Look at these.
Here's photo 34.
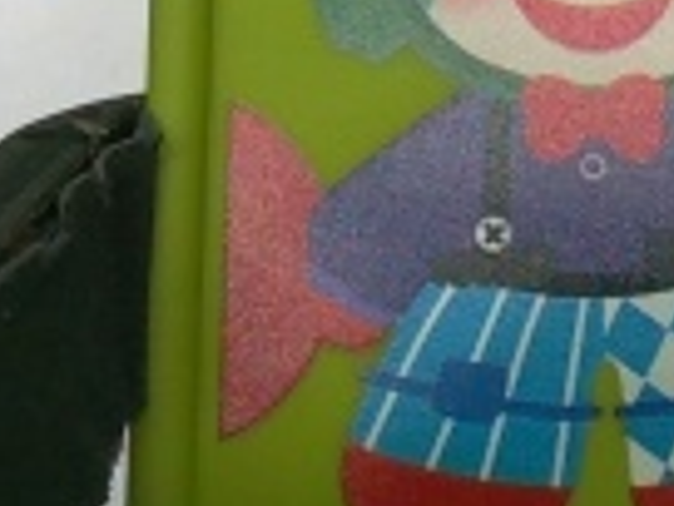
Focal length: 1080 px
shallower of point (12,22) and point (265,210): Point (265,210).
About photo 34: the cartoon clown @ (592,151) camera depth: 84 mm.
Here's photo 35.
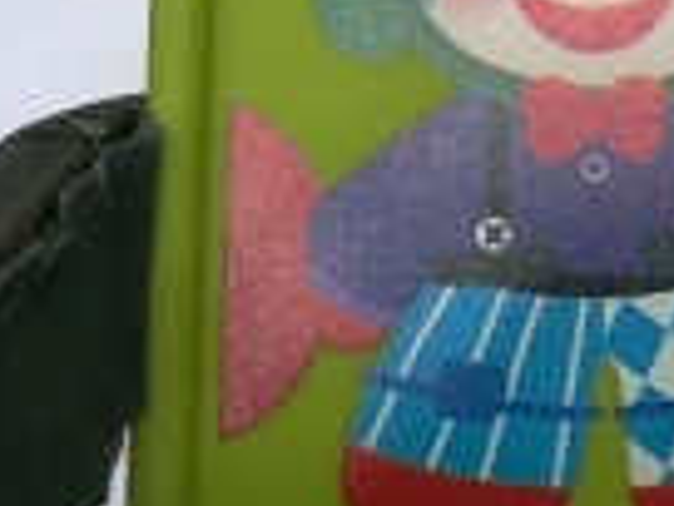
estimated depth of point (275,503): 86 mm.
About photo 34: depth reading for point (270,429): 86 mm.
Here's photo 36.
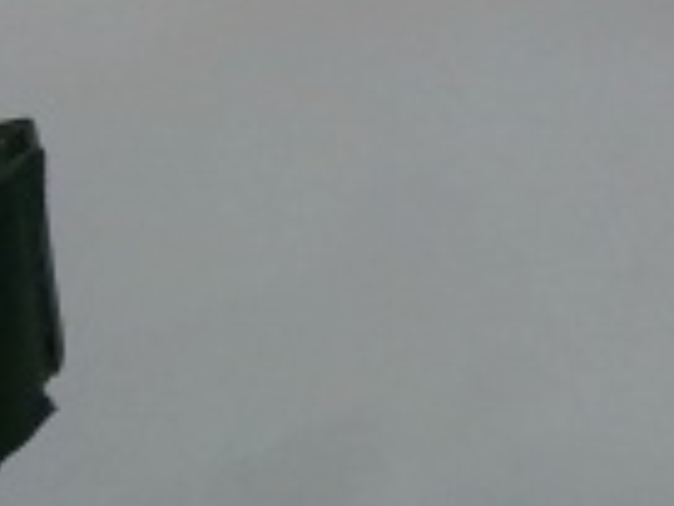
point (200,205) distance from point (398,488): 88 mm.
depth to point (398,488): 204 mm.
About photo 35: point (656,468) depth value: 83 mm.
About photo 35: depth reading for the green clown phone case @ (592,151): 84 mm.
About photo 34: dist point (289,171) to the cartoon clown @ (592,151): 24 mm.
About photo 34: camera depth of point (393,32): 87 mm.
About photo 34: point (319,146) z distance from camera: 87 mm.
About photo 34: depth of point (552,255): 84 mm.
